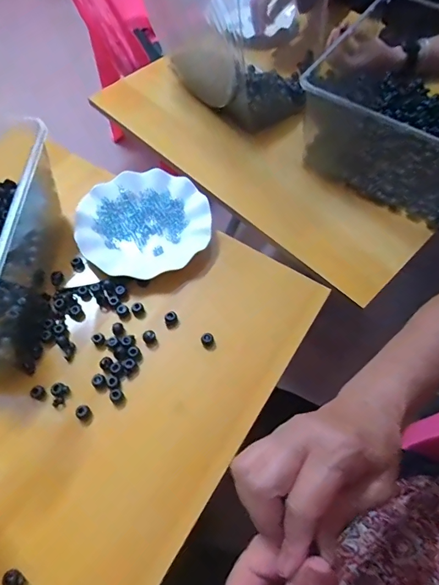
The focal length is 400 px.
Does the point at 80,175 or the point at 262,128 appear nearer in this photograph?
the point at 80,175

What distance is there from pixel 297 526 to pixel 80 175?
2.064ft

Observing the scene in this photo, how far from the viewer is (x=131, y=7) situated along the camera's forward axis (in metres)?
0.814

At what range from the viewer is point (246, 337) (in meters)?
0.525

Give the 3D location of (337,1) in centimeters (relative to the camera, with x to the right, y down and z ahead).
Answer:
(28.8, -71.0, 97.5)

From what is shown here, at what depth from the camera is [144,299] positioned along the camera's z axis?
1.703ft

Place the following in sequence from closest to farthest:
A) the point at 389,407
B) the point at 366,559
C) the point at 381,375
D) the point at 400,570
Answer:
1. the point at 389,407
2. the point at 381,375
3. the point at 400,570
4. the point at 366,559

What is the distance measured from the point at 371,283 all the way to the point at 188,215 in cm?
27.0

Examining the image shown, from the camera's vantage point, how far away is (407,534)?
0.380m

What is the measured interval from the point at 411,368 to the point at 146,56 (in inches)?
38.62

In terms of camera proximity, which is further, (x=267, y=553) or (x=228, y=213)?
(x=228, y=213)

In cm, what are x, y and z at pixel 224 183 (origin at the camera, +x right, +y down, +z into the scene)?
(0.8, -17.0, 62.2)

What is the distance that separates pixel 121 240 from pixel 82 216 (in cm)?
6.9

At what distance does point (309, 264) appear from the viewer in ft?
1.815

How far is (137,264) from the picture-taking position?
0.532 meters

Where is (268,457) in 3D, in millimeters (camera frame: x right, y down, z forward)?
(30, 102, 247)

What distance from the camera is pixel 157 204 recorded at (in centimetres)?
58.9

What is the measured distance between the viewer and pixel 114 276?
52.0 cm

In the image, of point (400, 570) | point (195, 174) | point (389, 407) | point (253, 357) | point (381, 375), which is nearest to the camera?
point (389, 407)

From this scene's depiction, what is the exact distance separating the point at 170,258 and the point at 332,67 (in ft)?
1.640

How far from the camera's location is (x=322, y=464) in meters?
0.239

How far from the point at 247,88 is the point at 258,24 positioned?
0.128m

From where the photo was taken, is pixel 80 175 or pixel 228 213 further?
pixel 80 175
